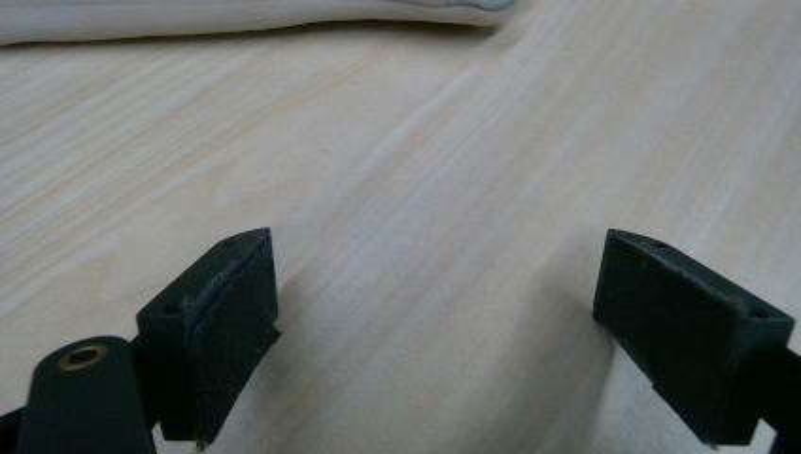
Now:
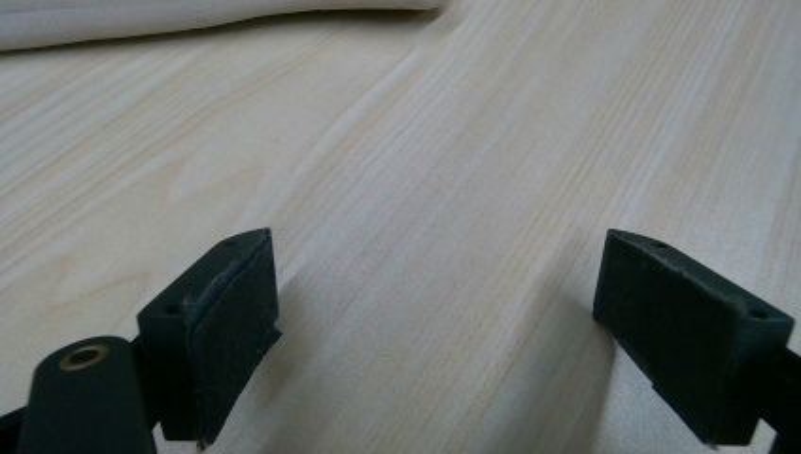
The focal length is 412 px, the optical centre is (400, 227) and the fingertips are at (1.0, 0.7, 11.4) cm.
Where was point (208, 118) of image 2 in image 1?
[258, 123]
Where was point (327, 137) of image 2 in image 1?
[376, 151]
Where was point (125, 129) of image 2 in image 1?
[176, 128]
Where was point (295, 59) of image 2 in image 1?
[348, 68]
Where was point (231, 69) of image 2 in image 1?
[283, 73]
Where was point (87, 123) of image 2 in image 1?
[140, 120]
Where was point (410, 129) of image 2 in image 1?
[462, 150]
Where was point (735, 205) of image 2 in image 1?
out of view
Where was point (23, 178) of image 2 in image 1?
[75, 171]
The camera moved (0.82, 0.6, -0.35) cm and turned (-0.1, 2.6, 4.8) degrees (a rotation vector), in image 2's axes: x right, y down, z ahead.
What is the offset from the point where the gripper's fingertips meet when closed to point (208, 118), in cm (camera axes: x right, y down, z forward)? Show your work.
Same point in image 1: (258, 123)
Lens distortion: small
With the camera's turn undone = (258, 123) rotated by (0.1, -2.6, -4.8) degrees = (228, 134)
Parallax in x = 228 − 208 = 20 px
Pixels from centre = 228 − 400 = -172 px
Depth = (focal length × move right − pixels from centre × move ahead) ÷ parallax = (412 × 0.82 − (-172) × (-0.35)) ÷ 20 = (337.84 − 60.2) ÷ 20 = 277.64 ÷ 20 = 13.9 cm
Right of the camera = (x − centre x) × depth ÷ focal length = (208 − 400) × 13.9 ÷ 412 = -6.5 cm
Down from the camera = (y − centre y) × depth ÷ focal length = (118 − 227) × 13.9 ÷ 412 = -3.7 cm
From the fingertips = (right, down, depth) − fingertips = (-6.5, -3.7, 13.9) − (1.0, 0.7, 11.4) = (-7.5, -4.4, 2.5) cm
Would the fingertips close on that exact spot? no
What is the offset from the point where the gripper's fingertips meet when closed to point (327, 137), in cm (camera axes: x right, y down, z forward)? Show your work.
Same point in image 1: (376, 151)
Lens distortion: small
With the camera's turn undone = (376, 151) rotated by (0.1, -2.6, -4.8) degrees = (351, 153)
Parallax in x = 351 − 327 = 24 px
Pixels from centre = 351 − 400 = -49 px
Depth = (focal length × move right − pixels from centre × move ahead) ÷ parallax = (412 × 0.82 − (-49) × (-0.35)) ÷ 24 = (337.84 − 17.15) ÷ 24 = 320.69 ÷ 24 = 13.4 cm
Right of the camera = (x − centre x) × depth ÷ focal length = (327 − 400) × 13.4 ÷ 412 = -2.4 cm
Down from the camera = (y − centre y) × depth ÷ focal length = (137 − 227) × 13.4 ÷ 412 = -2.9 cm
From the fingertips = (right, down, depth) − fingertips = (-2.4, -2.9, 13.4) − (1.0, 0.7, 11.4) = (-3.4, -3.6, 2.0) cm
Would the fingertips close on that exact spot? no
